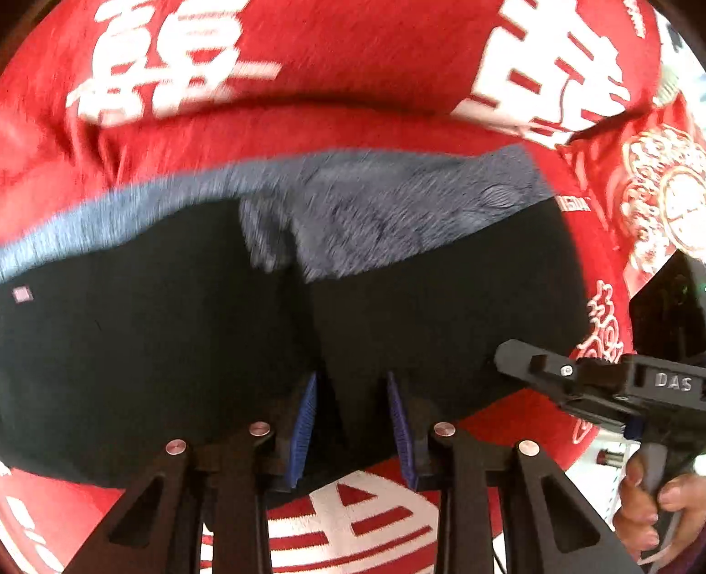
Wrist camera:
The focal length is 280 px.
Of the point at column 177, row 286 and the point at column 585, row 261, which one is farther from the camera?
the point at column 585, row 261
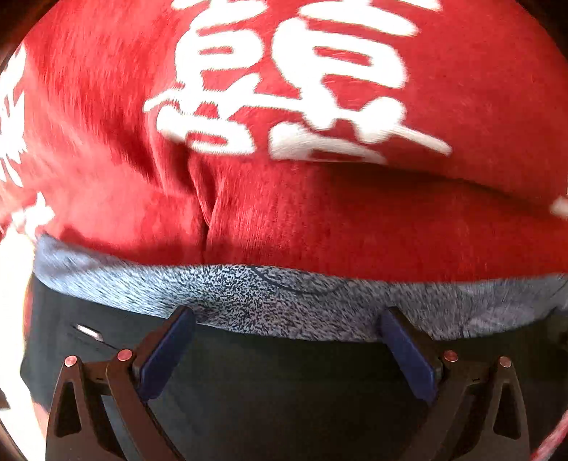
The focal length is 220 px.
Of the point at column 159, row 146 and the point at column 314, row 322, which one is farther from the camera?
the point at column 159, row 146
